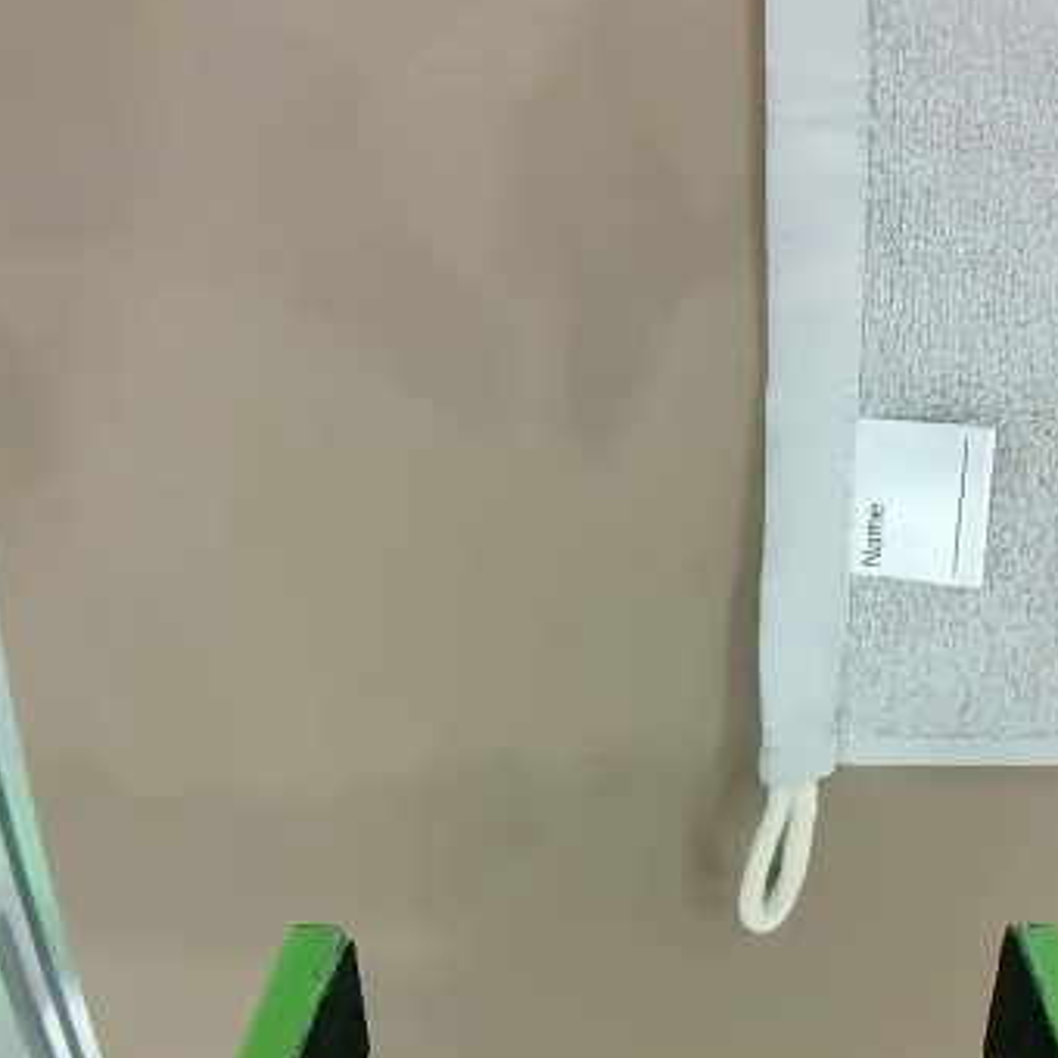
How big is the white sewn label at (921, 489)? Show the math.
True span ~ 3.1 cm
Opposite edges: (914, 581), (926, 426)
Apparent span = sqrt((926 - 914)**2 + (581 - 426)**2) = 155 px
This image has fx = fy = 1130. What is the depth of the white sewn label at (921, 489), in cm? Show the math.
Distance from the camera = focal length * true span / apparent span = 1130 * 3.1 / 155 = 22.6 cm
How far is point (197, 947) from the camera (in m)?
0.252
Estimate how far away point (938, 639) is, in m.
0.225
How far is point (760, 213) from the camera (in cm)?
19.5
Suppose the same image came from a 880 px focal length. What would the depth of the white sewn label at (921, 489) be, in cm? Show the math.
Distance from the camera = focal length * true span / apparent span = 880 * 3.1 / 155 = 17.6 cm
